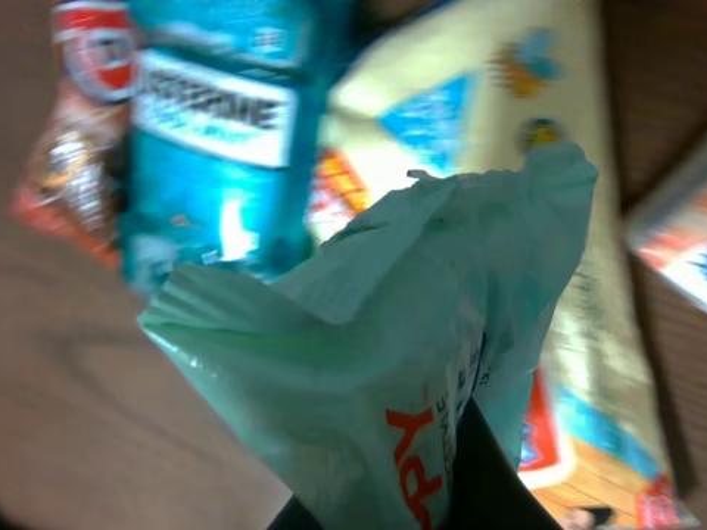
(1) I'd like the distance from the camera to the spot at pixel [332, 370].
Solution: about 2.6 inches
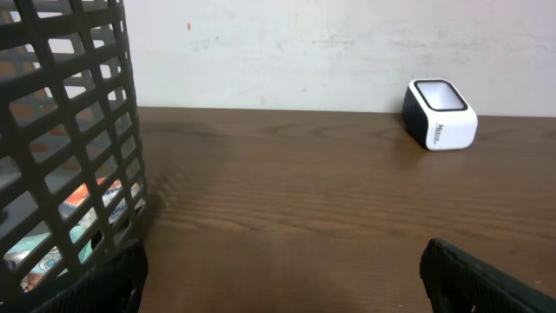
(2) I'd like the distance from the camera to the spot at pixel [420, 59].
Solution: about 21.5 inches
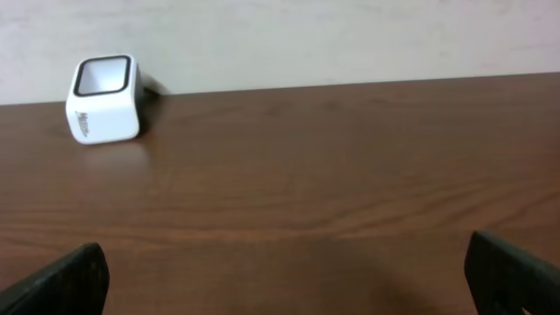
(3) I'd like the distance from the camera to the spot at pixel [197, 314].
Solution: about 10.5 inches
